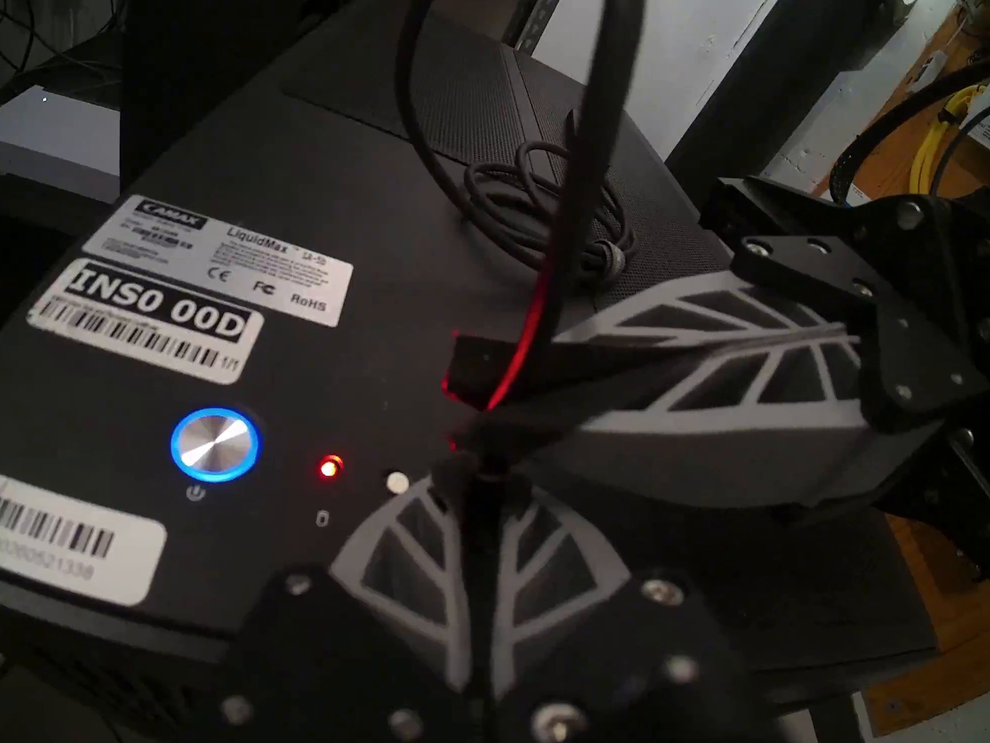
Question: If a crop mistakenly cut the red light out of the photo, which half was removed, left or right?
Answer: left

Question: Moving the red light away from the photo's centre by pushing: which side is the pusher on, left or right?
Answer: right

